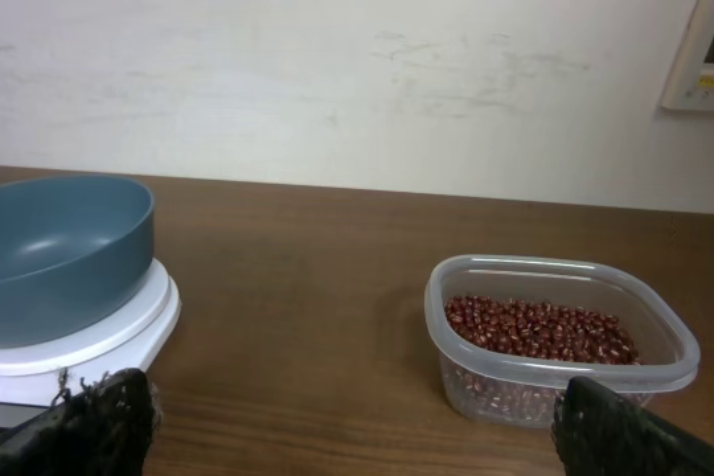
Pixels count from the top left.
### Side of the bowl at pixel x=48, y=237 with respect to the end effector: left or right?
Left, as far as I can tell.

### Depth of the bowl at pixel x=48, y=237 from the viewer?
Maybe 370 mm.

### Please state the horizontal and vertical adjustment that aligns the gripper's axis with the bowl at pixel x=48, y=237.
You'd move 273 mm to the left and 82 mm down.

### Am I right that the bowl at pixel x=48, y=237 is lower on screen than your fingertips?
No.

